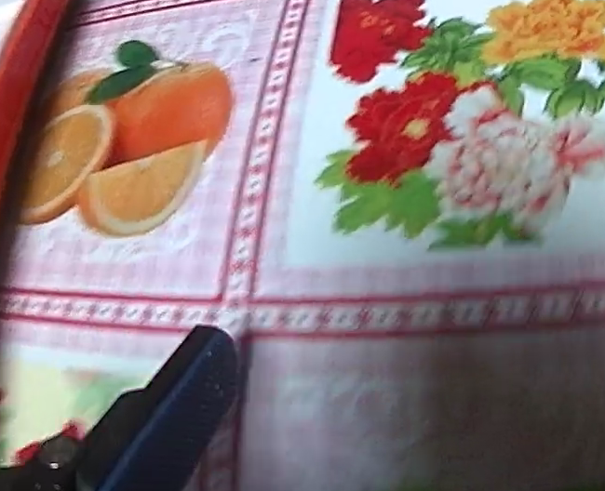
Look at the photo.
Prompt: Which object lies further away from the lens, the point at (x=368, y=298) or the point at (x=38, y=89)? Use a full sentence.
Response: Of the point at (x=368, y=298) and the point at (x=38, y=89), the one farther from the camera is the point at (x=38, y=89).

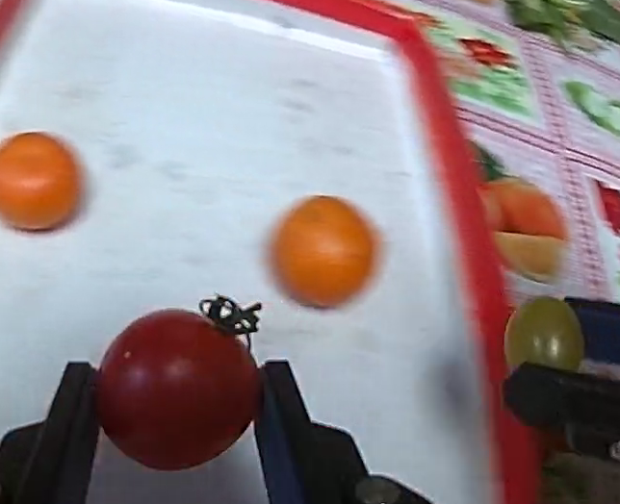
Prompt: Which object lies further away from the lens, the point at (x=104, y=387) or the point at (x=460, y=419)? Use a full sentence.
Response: Of the point at (x=104, y=387) and the point at (x=460, y=419), the one farther from the camera is the point at (x=460, y=419).

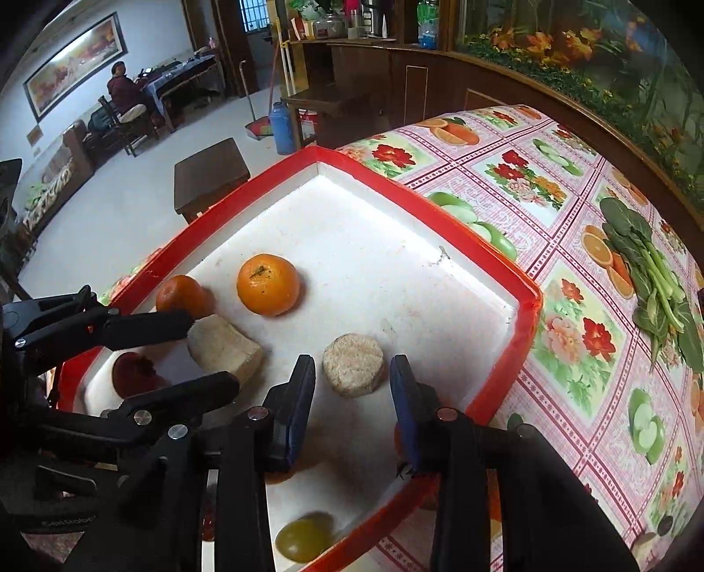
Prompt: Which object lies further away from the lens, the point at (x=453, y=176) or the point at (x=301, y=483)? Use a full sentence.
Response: Of the point at (x=453, y=176) and the point at (x=301, y=483), the one farther from the camera is the point at (x=453, y=176).

